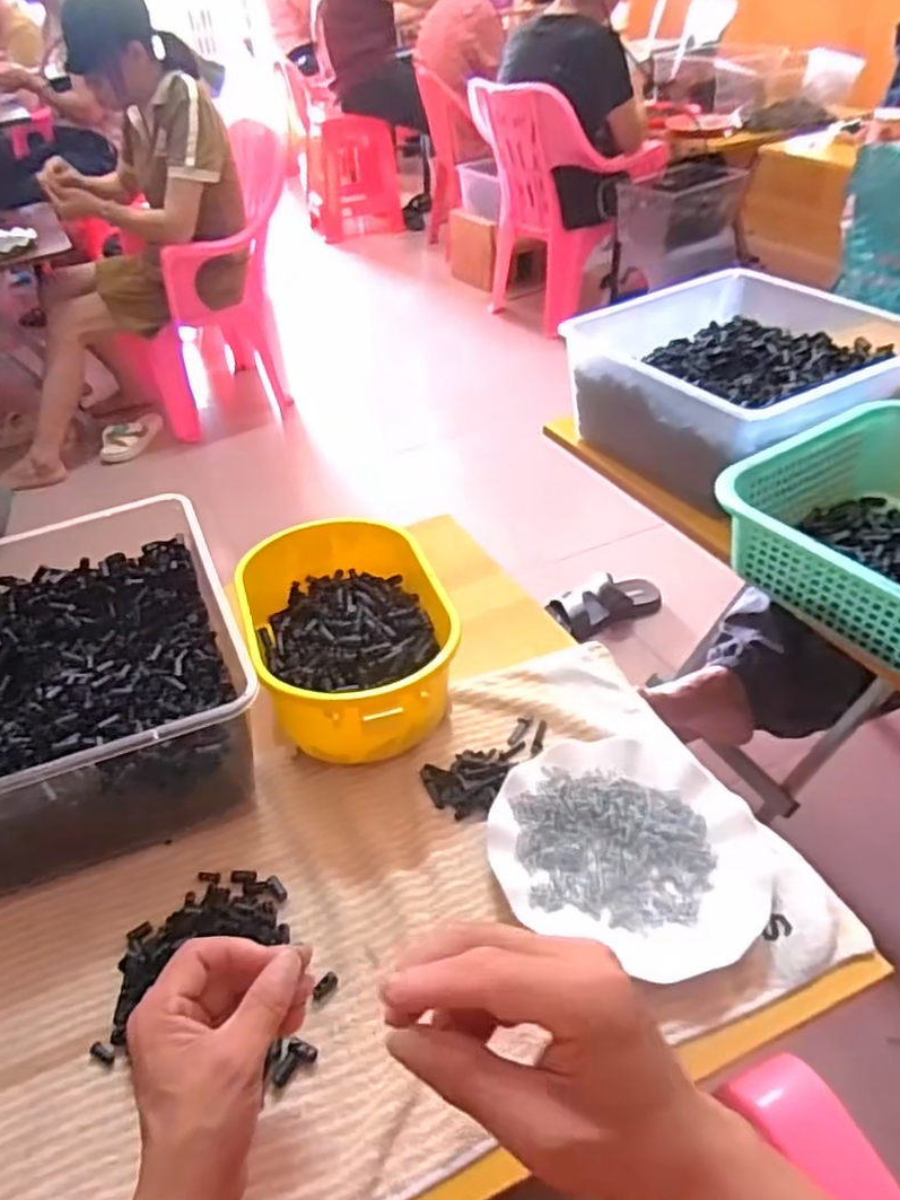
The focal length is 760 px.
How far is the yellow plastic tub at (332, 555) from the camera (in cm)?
66.7
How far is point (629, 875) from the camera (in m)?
0.534
